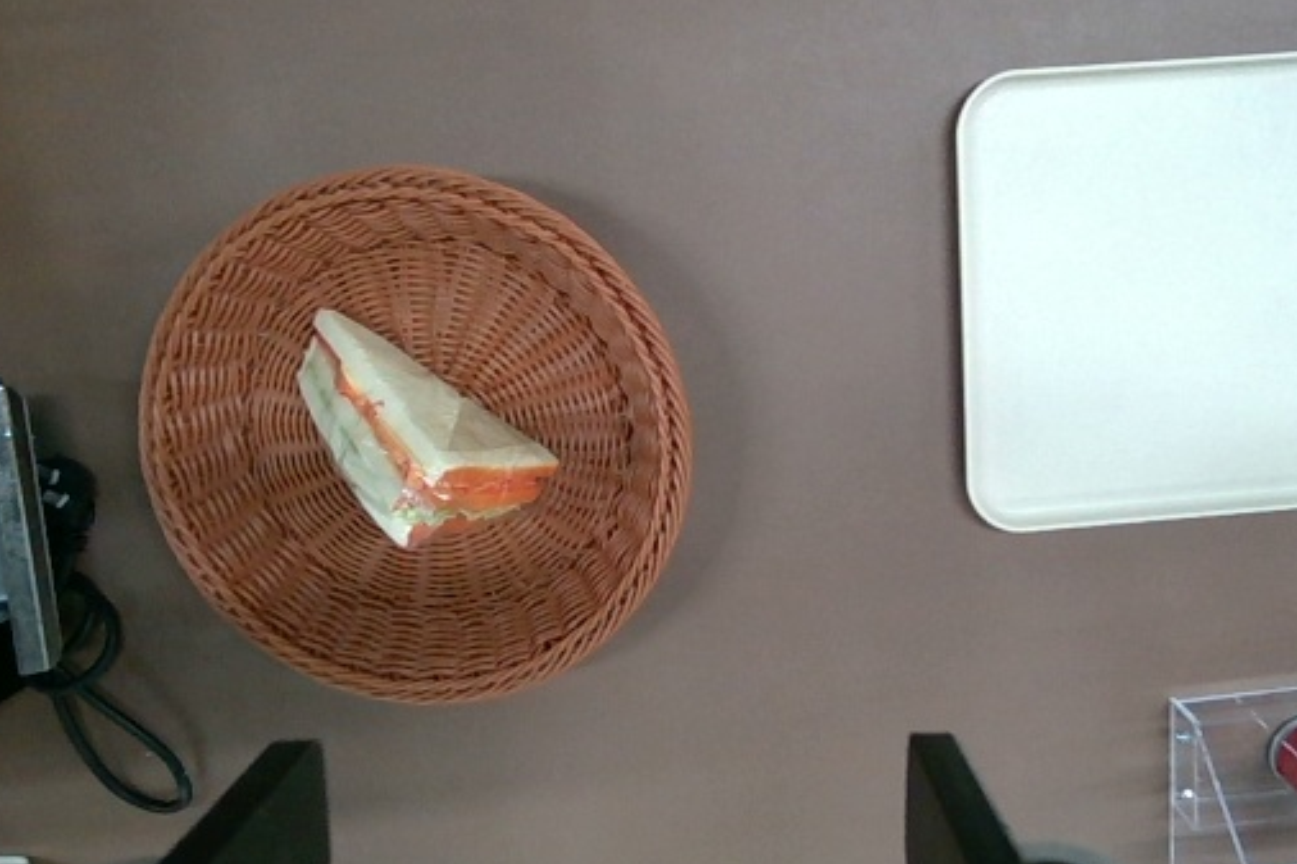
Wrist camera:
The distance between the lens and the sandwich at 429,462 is 46 cm.
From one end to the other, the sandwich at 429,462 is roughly 13 cm.
